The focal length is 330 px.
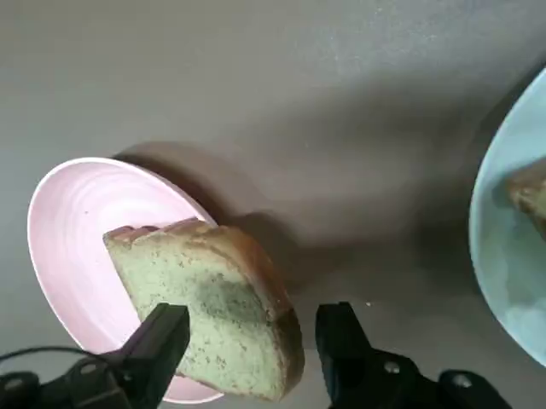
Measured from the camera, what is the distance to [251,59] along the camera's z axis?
0.577 ft

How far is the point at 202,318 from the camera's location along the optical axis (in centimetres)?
19.1

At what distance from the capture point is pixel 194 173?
0.215 meters

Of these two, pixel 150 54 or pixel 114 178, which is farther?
pixel 114 178

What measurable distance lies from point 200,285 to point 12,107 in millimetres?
219

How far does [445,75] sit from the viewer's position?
146 mm

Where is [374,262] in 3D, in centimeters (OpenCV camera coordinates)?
(5.7, 3.2, 18.9)

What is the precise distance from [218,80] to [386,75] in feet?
0.299

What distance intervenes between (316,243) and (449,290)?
76 millimetres

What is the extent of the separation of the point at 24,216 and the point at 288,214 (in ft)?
0.850

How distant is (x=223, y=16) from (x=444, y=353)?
0.227 metres

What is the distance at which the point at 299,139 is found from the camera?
0.181 metres

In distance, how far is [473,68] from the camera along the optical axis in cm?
14.1

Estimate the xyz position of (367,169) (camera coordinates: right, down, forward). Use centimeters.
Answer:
(4.8, -2.0, 17.3)

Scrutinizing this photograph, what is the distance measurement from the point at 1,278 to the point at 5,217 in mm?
88

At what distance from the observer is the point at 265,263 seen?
0.168m

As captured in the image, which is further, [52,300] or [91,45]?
[52,300]

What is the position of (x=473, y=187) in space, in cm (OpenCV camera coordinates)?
(9.5, -1.0, 15.7)

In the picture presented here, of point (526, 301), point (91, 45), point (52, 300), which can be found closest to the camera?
point (526, 301)

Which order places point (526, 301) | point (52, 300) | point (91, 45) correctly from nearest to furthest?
point (526, 301) < point (91, 45) < point (52, 300)

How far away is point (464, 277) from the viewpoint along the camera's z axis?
0.173 metres

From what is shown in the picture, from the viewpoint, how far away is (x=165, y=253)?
18.9cm

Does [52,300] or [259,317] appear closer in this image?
[259,317]
